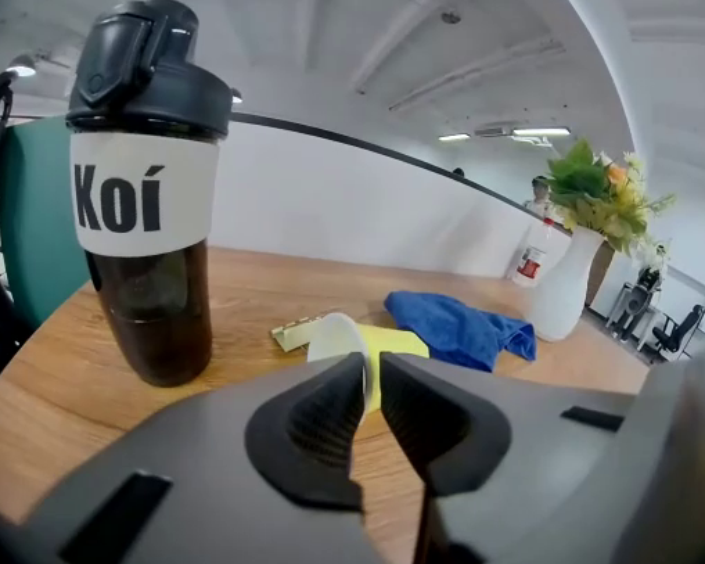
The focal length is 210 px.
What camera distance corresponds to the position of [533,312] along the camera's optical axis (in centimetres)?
29.0

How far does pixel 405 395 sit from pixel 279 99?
18.364 feet

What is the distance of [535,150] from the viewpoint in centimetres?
309.5

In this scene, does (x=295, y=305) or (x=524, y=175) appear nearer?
(x=295, y=305)

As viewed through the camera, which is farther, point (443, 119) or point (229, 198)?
point (443, 119)

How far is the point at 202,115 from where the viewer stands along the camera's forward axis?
0.208 ft

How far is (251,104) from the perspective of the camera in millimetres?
3426

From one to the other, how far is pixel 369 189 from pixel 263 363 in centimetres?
31.1

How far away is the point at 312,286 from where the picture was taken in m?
0.292

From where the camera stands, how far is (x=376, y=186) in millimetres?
344

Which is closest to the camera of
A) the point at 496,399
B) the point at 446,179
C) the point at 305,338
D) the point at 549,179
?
the point at 496,399

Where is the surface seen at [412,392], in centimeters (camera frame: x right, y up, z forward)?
(2.6, -5.0, 8.7)

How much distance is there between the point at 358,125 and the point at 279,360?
215.80 inches

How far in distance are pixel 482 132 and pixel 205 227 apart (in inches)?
217.50

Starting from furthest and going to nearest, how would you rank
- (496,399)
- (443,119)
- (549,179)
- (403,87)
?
(443,119), (403,87), (549,179), (496,399)

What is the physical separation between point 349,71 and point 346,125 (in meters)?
1.241

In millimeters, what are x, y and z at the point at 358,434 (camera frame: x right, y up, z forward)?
(3, -107, 132)

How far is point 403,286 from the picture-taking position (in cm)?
36.1

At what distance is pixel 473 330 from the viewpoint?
0.205 m

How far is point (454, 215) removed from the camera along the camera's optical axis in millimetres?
415

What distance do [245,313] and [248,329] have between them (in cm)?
2.3

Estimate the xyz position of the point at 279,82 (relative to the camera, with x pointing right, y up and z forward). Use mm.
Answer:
(-1745, 4371, 3290)

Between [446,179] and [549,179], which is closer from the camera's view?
[549,179]
